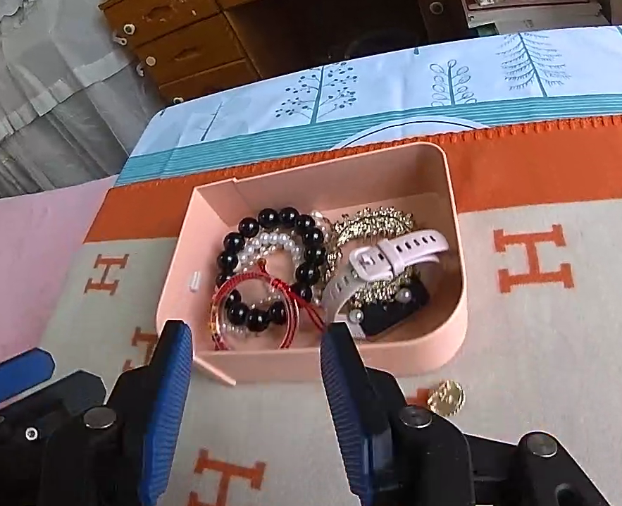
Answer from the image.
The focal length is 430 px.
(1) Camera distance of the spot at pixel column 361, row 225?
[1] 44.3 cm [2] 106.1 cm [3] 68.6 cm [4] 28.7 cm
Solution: [4]
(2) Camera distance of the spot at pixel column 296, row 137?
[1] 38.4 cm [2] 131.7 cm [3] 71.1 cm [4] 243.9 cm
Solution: [1]
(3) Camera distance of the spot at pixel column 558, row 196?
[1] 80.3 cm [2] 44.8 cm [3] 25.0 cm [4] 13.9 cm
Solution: [3]
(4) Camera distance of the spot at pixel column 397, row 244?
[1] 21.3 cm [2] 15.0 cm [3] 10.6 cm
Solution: [1]
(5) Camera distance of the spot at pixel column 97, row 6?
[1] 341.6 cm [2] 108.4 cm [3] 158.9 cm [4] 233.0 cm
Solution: [2]
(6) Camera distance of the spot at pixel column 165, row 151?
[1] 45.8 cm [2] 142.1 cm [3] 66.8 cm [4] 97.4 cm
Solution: [1]
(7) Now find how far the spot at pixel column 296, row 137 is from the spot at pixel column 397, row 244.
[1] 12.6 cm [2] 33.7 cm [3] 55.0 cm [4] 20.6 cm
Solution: [4]
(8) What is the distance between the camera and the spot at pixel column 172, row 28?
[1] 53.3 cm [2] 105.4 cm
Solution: [2]
